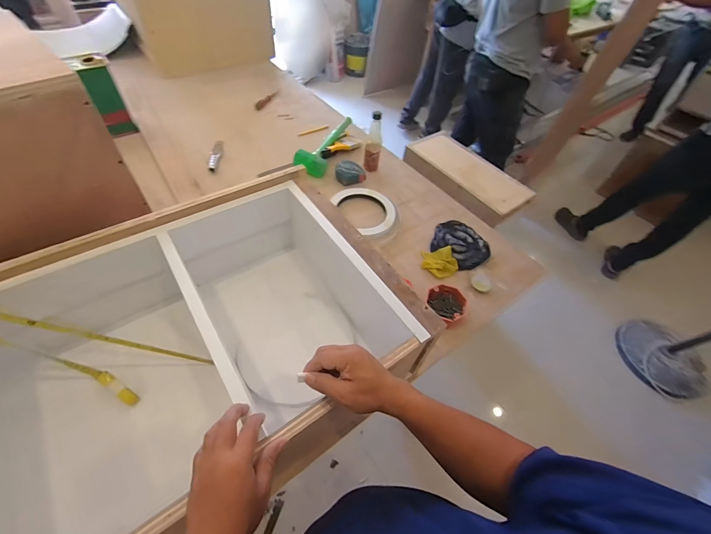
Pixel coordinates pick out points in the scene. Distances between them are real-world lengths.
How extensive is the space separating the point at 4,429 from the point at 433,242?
3.195ft

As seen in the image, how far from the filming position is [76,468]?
53.2 centimetres

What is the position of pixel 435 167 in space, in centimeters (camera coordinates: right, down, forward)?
(32.2, -40.1, 130.0)

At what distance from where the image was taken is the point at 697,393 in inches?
58.43

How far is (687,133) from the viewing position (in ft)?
6.083

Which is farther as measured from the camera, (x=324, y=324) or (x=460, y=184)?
(x=460, y=184)

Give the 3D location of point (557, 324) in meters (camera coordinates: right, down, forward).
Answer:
(1.058, 0.303, 1.695)

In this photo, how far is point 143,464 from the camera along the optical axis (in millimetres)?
549

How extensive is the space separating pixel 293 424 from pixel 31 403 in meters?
0.536

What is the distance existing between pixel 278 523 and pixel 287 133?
141.1 centimetres

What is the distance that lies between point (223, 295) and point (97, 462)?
0.390 meters

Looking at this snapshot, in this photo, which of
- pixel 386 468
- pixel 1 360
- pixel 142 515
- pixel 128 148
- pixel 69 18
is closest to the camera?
pixel 142 515

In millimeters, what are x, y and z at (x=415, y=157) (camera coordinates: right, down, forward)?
(248, -456, 1346)

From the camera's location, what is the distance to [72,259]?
0.559m

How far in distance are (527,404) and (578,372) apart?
423 millimetres

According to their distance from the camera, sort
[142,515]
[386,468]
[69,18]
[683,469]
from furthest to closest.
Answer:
[69,18] → [683,469] → [386,468] → [142,515]

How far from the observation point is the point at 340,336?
718 mm

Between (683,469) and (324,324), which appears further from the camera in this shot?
(683,469)

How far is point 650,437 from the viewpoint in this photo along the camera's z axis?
150.9 cm

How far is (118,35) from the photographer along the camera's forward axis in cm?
148.0

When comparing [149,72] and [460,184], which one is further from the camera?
[149,72]

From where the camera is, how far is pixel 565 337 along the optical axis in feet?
5.569

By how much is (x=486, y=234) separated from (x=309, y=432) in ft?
2.418
